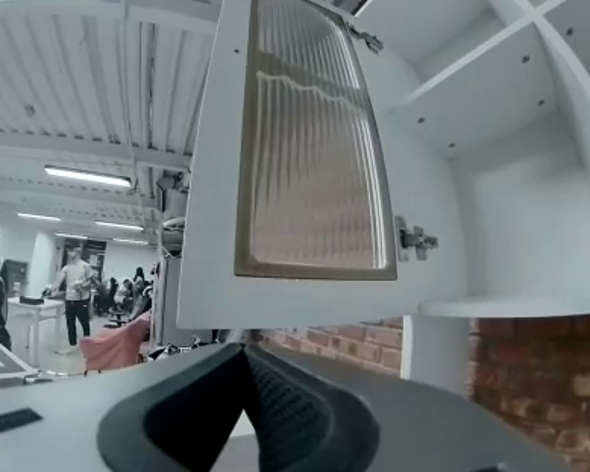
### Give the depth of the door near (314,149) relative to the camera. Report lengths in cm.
27.1

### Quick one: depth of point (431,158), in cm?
42.8

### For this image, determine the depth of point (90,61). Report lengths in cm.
108.4

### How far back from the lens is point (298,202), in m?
0.243

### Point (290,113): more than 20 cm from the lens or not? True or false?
true

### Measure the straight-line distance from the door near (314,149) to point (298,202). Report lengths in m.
0.077

